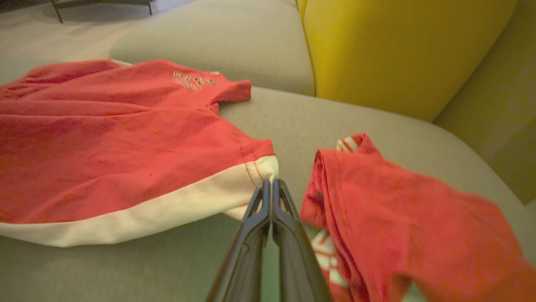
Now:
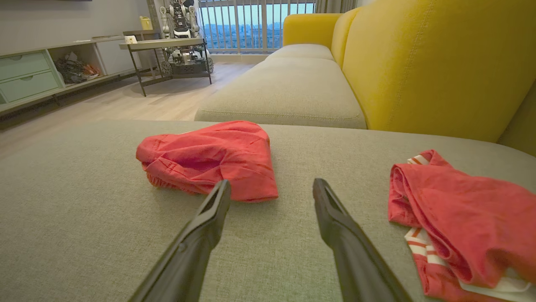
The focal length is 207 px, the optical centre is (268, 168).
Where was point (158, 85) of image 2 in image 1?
[79, 9]
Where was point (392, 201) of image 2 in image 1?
[308, 196]
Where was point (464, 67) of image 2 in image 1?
[418, 35]
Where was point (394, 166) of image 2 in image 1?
[318, 151]
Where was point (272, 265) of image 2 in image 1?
[137, 287]
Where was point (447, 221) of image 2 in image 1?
[358, 228]
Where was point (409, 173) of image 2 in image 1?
[331, 164]
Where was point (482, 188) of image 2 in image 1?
[405, 186]
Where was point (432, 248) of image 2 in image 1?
[335, 261]
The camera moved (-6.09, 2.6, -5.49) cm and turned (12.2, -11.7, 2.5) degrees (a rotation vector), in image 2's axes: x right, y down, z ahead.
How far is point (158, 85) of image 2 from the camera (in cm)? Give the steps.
Same point in image 1: (79, 9)
Lens distortion: too large to triangulate
Estimated depth ~ 243.0 cm
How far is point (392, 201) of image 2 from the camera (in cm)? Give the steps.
Same point in image 1: (308, 196)
Lens distortion: small
Without the rotation = (308, 196) rotated by (-12.2, 11.7, -2.5) degrees = (361, 244)
Parallax in y = 244 - 201 = 43 px
Pixels from centre = 244 - 168 = 76 px
Depth = (focal length * move down - pixels from centre * move ahead) / parallax = (207 * 2.6 - 76 * (-5.49)) / 43 = (538.2 - (-417.24)) / 43 = 955.44 / 43 = 22.2 cm
